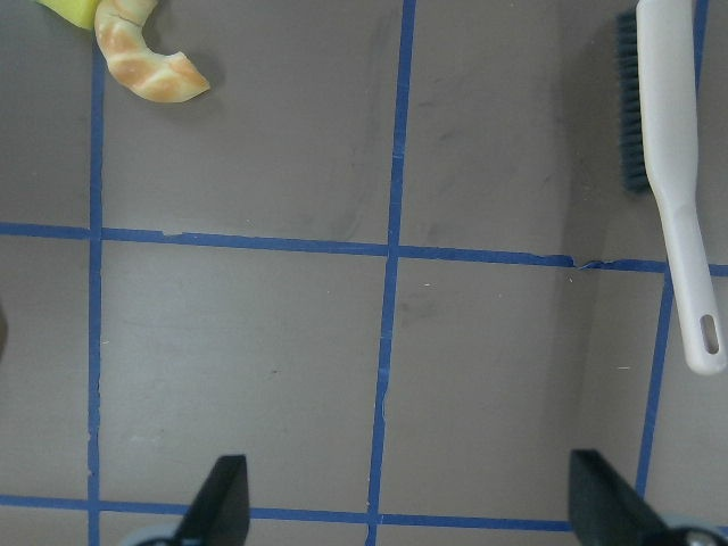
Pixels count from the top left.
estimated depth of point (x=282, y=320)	447 mm
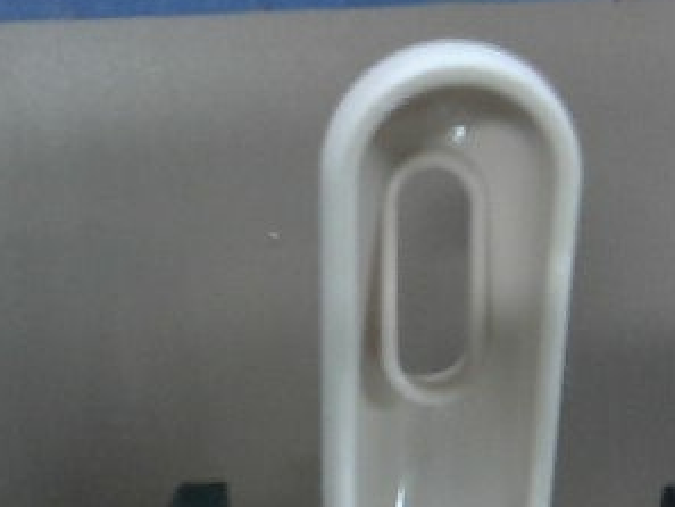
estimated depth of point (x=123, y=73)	216 mm
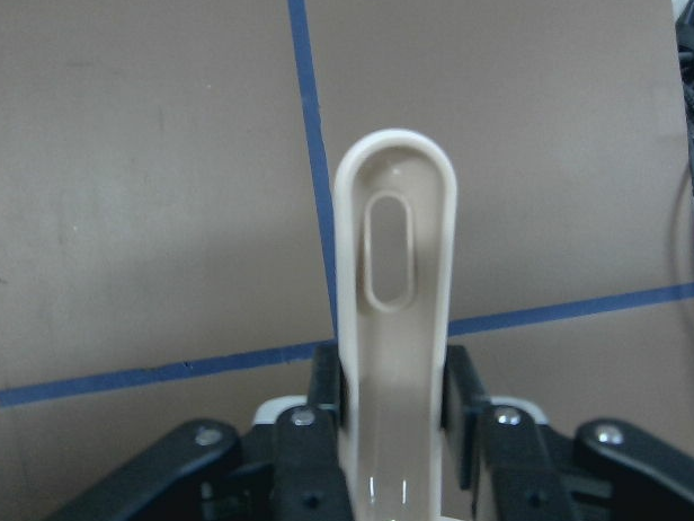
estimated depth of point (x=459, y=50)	319 mm
